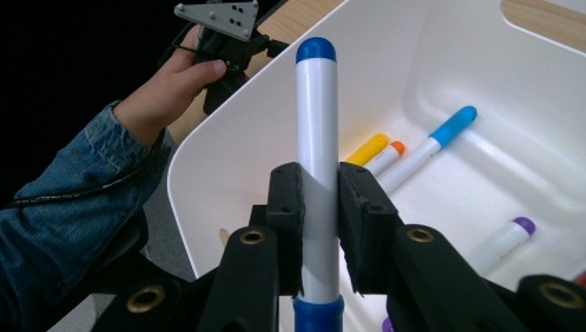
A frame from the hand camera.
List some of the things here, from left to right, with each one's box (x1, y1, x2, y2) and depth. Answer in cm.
white plastic bin: [169, 0, 586, 331], 26.7 cm
yellow marker: [346, 133, 388, 166], 28.9 cm

